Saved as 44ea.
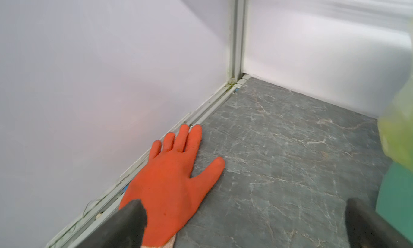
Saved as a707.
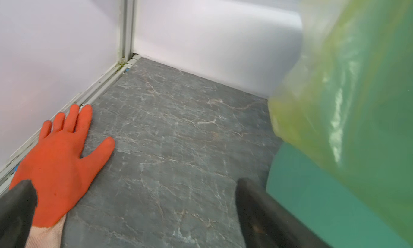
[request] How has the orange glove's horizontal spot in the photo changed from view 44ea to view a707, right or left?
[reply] left
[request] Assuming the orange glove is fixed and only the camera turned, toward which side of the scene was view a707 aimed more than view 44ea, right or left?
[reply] right
